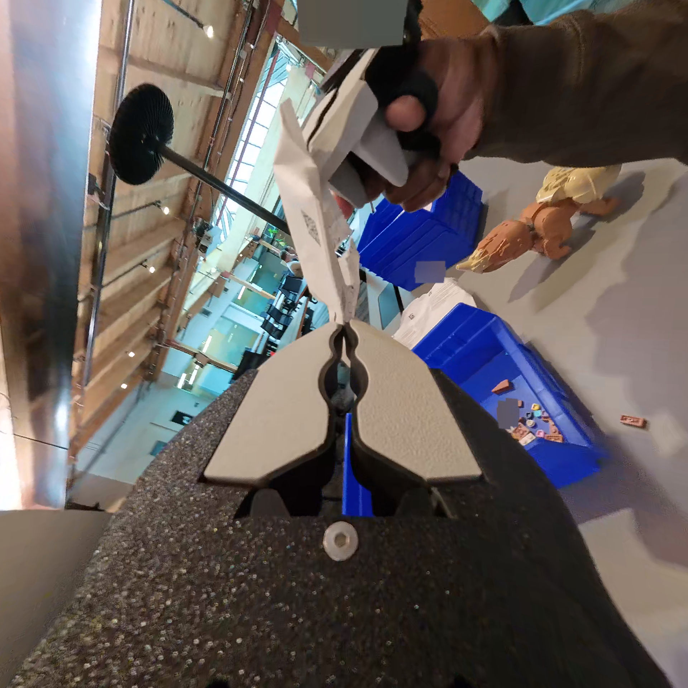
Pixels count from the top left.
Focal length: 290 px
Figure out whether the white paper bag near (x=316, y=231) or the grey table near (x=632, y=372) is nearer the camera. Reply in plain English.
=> The closer one is the white paper bag.
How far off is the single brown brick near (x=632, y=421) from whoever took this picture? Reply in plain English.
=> Close to 25.2 centimeters.
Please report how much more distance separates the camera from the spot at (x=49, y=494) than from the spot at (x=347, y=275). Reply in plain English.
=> That's about 398.8 centimeters.
